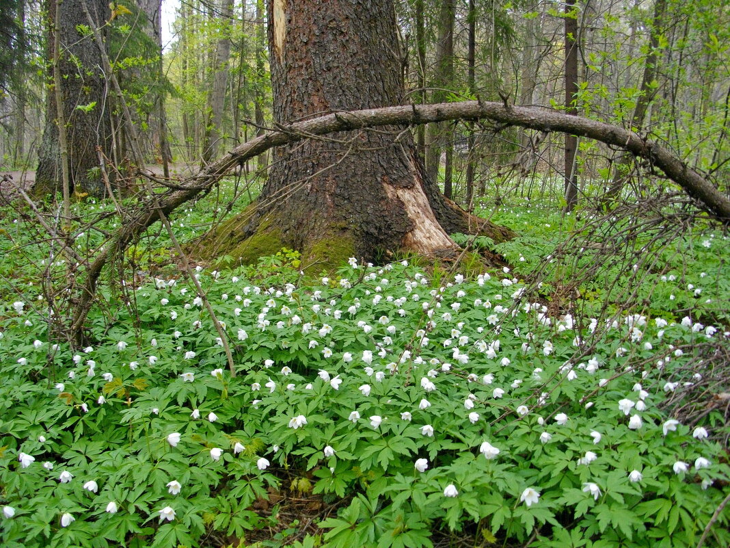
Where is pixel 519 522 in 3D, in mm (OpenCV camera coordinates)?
(695, 1114, 2150)

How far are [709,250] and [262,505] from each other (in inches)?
220

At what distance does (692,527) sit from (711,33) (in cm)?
703

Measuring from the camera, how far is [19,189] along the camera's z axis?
3.69 m

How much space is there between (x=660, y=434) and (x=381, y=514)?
4.55 feet

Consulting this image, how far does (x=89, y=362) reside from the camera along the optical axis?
3264 mm

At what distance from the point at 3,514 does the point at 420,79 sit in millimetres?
7597

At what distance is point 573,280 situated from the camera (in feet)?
9.23

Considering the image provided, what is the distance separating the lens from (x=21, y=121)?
13742 mm

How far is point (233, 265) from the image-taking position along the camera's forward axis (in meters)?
5.45

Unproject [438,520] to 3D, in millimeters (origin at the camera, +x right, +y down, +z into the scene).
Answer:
(382, 1284, 2492)

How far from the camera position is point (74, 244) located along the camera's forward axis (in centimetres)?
409

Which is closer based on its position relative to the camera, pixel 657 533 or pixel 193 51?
pixel 657 533

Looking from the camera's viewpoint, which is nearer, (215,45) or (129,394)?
(129,394)

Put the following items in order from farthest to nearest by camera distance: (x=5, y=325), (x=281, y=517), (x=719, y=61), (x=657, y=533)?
(x=719, y=61) > (x=5, y=325) > (x=281, y=517) > (x=657, y=533)

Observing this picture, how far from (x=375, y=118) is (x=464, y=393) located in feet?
6.18

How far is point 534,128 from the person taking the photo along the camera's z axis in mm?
3078

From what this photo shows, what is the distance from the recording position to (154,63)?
12.2m

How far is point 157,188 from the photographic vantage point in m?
3.42

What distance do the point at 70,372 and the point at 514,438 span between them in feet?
9.41

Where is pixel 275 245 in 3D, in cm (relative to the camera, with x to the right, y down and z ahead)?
(-102, -32, 548)

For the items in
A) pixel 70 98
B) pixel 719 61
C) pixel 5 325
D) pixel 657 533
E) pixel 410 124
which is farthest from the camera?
pixel 70 98

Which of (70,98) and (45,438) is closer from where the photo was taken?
(45,438)
